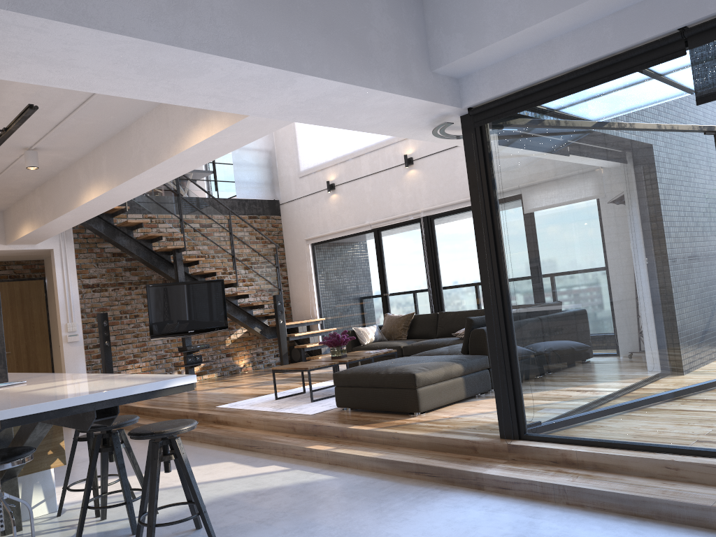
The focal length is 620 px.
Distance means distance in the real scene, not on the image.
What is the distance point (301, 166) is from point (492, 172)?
724 centimetres

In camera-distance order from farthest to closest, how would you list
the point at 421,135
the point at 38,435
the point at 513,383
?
1. the point at 421,135
2. the point at 513,383
3. the point at 38,435

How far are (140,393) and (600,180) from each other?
2.57 metres

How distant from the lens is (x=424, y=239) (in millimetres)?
8900

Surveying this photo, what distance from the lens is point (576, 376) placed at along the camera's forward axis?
11.6 ft

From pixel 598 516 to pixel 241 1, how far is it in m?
2.90

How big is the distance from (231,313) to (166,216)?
193 centimetres

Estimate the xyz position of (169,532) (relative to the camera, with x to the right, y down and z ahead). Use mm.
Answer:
(-1051, 1418, 3456)

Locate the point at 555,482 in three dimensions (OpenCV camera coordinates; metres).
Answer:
(1.03, 1.06, 3.23)

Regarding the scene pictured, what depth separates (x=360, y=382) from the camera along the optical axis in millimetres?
5296

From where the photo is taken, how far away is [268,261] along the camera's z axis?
32.1 feet

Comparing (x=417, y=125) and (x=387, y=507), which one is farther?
(x=417, y=125)

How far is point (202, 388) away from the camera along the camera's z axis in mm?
8669

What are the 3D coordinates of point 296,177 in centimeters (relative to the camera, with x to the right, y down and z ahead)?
(-109, -176, 1088)

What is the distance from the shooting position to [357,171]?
9.76m

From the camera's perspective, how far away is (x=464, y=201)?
829 centimetres

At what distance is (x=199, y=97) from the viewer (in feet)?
10.1

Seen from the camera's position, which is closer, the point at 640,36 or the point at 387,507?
the point at 640,36

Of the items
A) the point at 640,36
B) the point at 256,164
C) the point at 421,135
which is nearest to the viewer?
the point at 640,36

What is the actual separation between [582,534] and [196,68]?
2.69 m

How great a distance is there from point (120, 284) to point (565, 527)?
304 inches

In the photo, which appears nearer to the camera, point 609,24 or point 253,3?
point 253,3

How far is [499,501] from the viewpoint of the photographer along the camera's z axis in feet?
10.9
